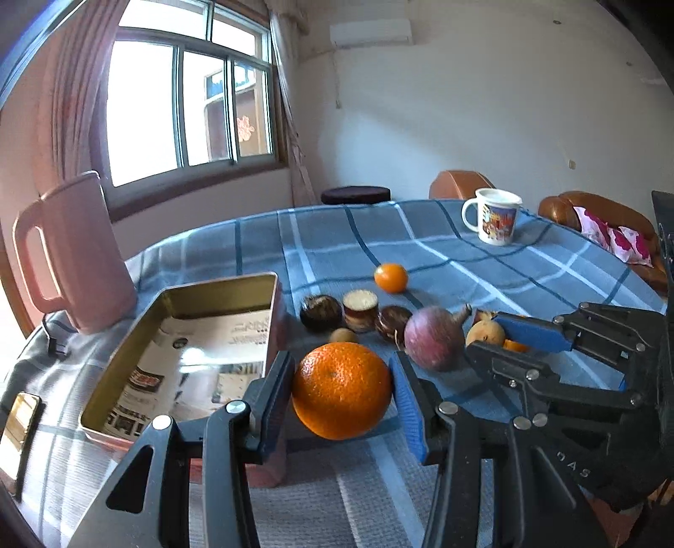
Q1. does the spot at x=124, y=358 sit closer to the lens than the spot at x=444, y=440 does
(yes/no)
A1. no

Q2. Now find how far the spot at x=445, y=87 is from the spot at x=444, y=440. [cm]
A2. 276

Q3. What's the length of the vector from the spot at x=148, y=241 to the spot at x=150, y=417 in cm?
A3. 118

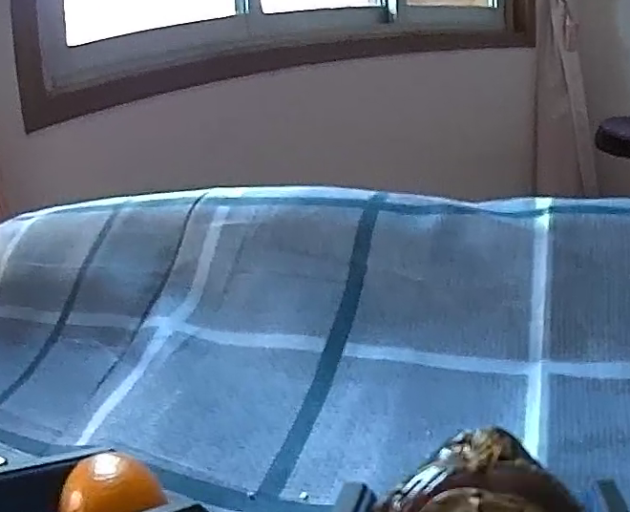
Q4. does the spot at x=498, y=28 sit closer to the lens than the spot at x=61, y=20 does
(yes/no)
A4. no

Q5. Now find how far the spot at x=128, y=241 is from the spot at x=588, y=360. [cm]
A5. 31

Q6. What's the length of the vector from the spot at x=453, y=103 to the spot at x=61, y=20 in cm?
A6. 131

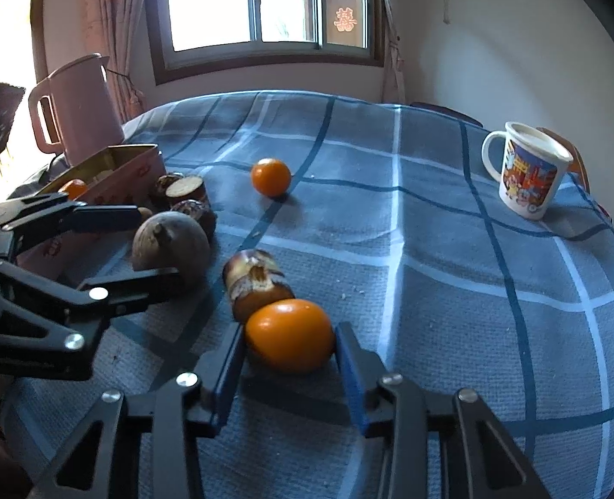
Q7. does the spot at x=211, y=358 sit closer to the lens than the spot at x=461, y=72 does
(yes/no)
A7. yes

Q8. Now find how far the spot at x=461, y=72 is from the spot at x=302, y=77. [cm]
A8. 146

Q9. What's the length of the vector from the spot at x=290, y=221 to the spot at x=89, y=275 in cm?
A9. 17

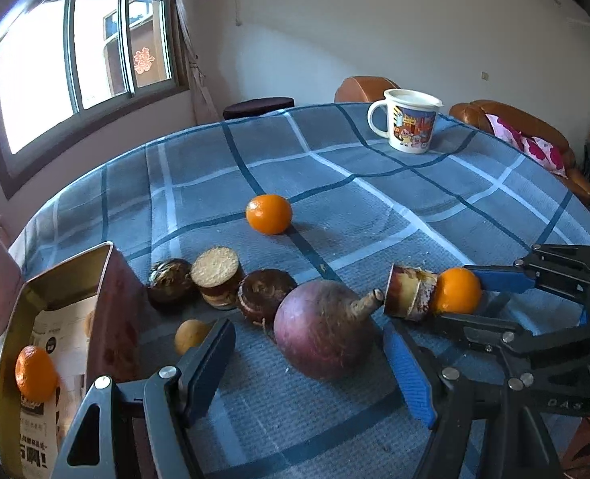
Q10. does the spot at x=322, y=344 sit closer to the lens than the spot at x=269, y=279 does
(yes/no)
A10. yes

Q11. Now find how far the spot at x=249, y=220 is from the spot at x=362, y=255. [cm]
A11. 10

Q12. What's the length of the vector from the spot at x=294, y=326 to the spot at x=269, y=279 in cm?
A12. 5

